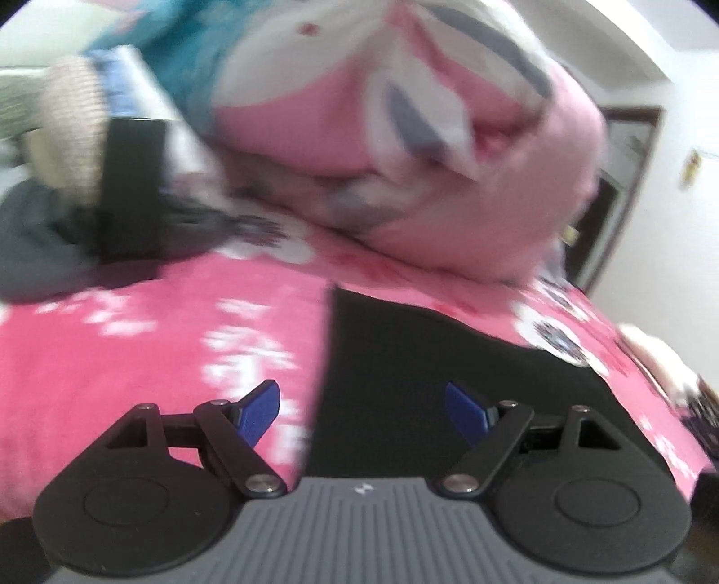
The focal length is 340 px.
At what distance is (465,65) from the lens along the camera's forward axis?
0.328 meters

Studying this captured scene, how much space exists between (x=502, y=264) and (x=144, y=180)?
603mm

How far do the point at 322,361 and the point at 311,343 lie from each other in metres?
0.027

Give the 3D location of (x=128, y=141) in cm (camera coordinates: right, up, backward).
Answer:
(-20.2, 14.4, -21.3)

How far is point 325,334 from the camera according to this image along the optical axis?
0.996ft

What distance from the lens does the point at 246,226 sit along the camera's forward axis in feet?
1.620

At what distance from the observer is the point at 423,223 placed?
0.504 metres

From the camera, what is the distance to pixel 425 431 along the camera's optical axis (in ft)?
0.778

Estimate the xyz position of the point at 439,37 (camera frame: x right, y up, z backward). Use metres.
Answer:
(0.097, 0.336, -0.309)

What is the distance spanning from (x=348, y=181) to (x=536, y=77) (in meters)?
0.346

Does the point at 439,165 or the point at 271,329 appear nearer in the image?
the point at 271,329

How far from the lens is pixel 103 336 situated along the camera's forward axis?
0.186 m

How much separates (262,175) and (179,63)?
27.1 centimetres

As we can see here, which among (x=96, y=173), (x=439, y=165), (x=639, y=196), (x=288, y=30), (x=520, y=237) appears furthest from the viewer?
(x=639, y=196)

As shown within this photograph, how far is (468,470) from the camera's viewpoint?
65mm

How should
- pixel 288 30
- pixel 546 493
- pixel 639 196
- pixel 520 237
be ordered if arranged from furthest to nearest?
1. pixel 639 196
2. pixel 520 237
3. pixel 288 30
4. pixel 546 493

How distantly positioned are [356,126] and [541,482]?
47.4 cm

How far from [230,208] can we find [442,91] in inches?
13.88

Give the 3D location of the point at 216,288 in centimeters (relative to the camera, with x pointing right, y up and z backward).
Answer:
(-13.9, 1.8, -30.4)

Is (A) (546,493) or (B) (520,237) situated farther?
(B) (520,237)

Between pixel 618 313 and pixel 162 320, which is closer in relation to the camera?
pixel 162 320

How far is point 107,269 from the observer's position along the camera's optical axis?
0.236 meters

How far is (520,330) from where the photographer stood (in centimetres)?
54.6
